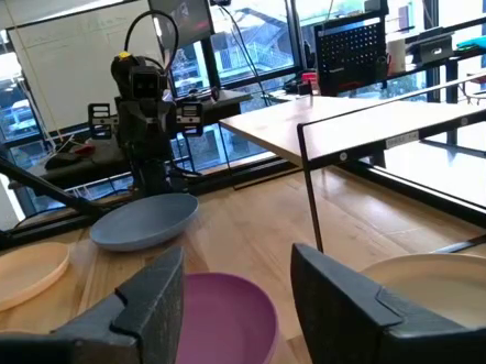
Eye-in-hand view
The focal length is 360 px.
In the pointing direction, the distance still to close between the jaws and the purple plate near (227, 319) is 20.4 cm.
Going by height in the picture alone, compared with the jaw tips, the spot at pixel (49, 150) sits higher.
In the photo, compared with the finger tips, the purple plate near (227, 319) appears lower.
